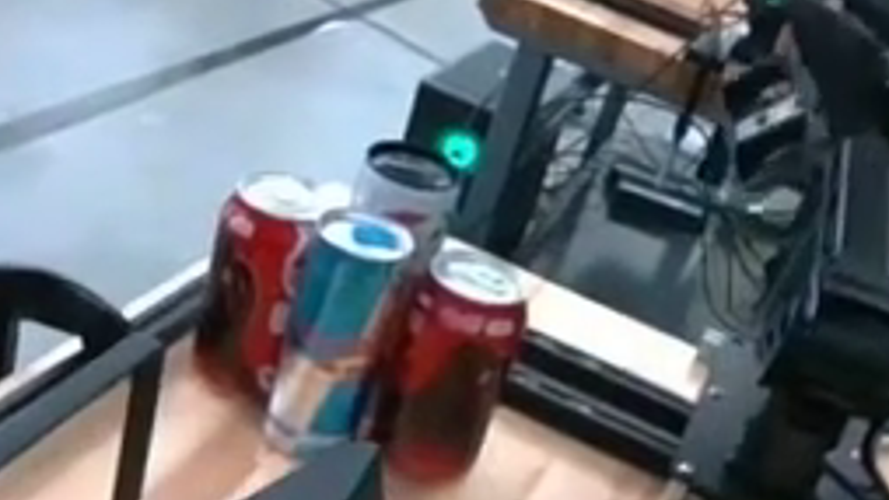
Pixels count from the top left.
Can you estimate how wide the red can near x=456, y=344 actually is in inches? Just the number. 2.2
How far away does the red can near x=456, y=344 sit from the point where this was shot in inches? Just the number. 23.9
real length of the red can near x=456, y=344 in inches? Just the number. 5.4
